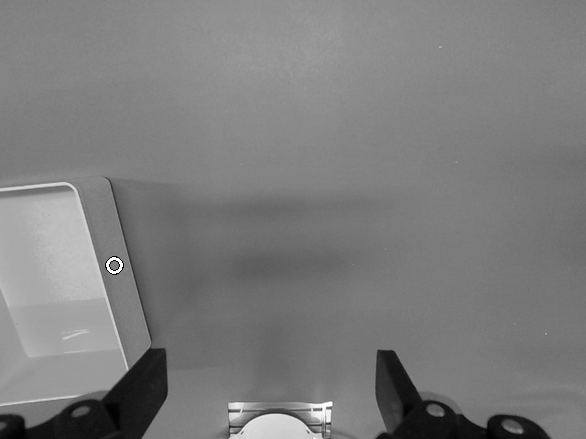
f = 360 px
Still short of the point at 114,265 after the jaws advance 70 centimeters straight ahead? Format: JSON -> {"value": false}
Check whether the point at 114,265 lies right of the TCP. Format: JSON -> {"value": false}
